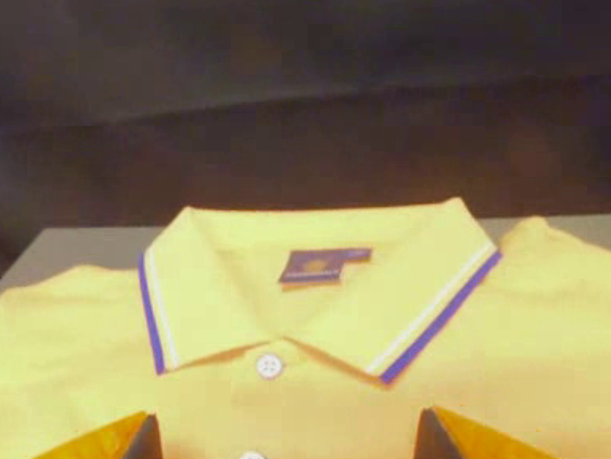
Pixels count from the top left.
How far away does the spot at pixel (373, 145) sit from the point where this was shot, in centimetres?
57.8
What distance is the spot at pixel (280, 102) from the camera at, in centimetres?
54.7
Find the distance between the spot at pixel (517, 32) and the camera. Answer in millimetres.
468
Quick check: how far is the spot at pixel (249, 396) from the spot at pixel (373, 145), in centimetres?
46.3
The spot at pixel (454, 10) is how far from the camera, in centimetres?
45.8
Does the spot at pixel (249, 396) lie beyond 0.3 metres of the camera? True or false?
false
